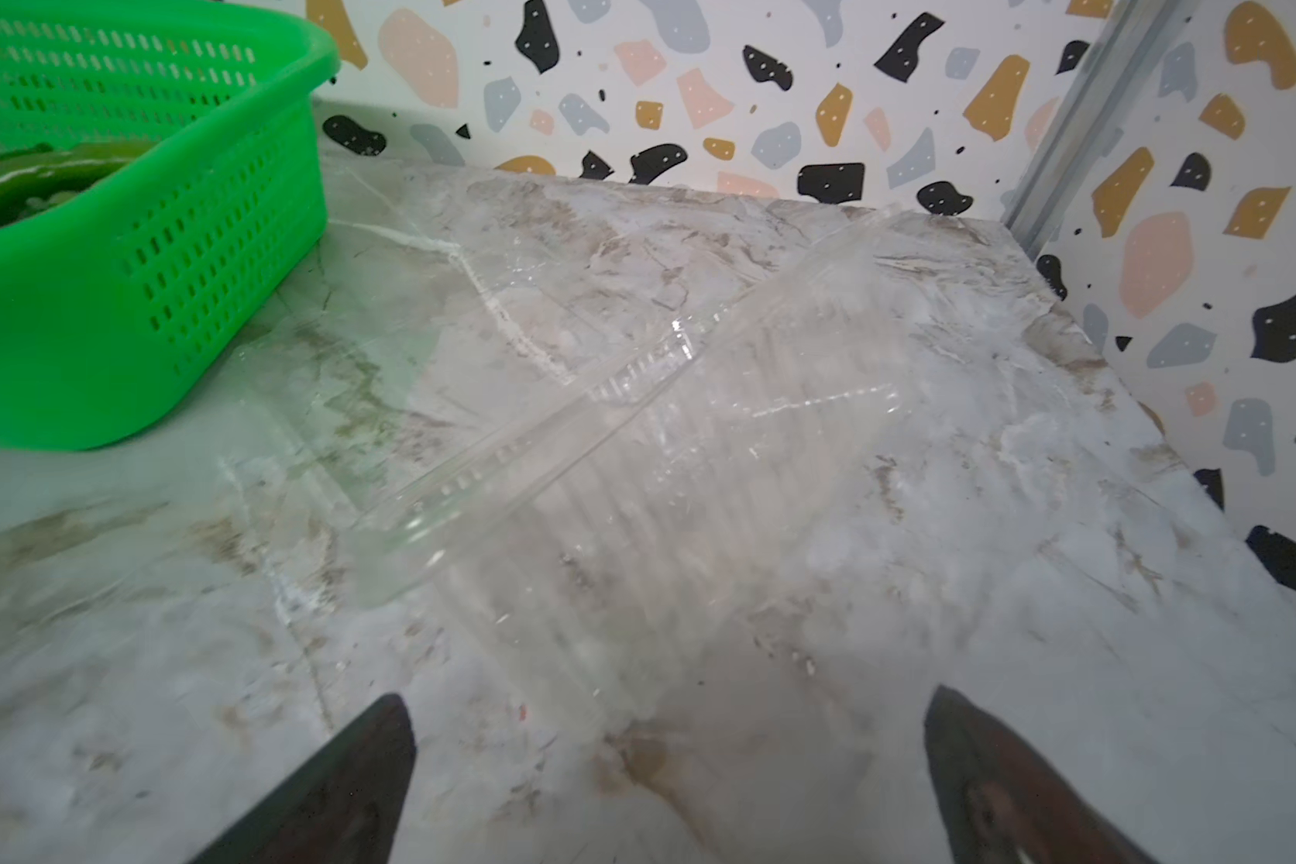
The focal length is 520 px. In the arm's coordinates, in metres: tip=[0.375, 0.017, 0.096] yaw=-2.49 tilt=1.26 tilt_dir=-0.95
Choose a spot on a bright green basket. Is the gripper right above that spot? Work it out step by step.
Bright green basket: pixel (100, 298)
Where the gripper would land: (648, 821)
Error right in the image ≈ -0.202 m
Error up in the image ≈ 0.125 m
Image right, in the arm's axes = (cos(yaw), sin(yaw)) = (cos(-2.49), sin(-2.49)) = (-0.795, -0.606)
Image up, in the arm's axes = (-sin(yaw), cos(yaw)) = (0.606, -0.795)
Move = error right × image right + error up × image up = -0.202 × (-0.795, -0.606) + 0.125 × (0.606, -0.795) = (0.236, 0.023) m
Goal = tip + move = (0.375, 0.017) + (0.236, 0.023) = (0.611, 0.040) m
Distance to move = √(0.236² + 0.023²) = 0.237 m
Lined up (within 0.02 m)? 0.237 ≥ 0.02, so no
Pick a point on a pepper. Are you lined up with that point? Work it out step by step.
Pepper: pixel (79, 163)
Where the gripper would land: (648, 821)
Error right in the image ≈ -0.294 m
Error up in the image ≈ 0.232 m
Image right, in the arm's axes = (cos(yaw), sin(yaw)) = (cos(-2.49), sin(-2.49)) = (-0.795, -0.606)
Image up, in the arm's axes = (-sin(yaw), cos(yaw)) = (0.606, -0.795)
Move = error right × image right + error up × image up = -0.294 × (-0.795, -0.606) + 0.232 × (0.606, -0.795) = (0.374, -0.006) m
Goal = tip + move = (0.375, 0.017) + (0.374, -0.006) = (0.749, 0.011) m
Distance to move = √(0.374² + (-0.006)²) = 0.374 m
Lined up (within 0.02 m)? 0.374 ≥ 0.02, so no
